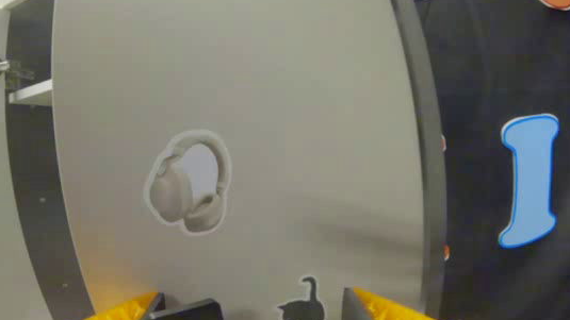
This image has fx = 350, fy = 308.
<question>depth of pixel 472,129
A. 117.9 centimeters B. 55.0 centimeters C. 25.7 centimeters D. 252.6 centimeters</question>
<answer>B</answer>
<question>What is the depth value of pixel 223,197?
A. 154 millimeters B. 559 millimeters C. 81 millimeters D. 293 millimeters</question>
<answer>A</answer>
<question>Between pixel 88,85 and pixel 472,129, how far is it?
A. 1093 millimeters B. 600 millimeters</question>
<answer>B</answer>
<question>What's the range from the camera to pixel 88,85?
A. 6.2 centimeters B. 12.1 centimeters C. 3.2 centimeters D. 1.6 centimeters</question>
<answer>B</answer>
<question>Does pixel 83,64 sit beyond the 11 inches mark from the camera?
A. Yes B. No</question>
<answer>B</answer>
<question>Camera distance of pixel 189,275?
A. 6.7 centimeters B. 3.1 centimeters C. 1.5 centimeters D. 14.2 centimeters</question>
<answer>D</answer>
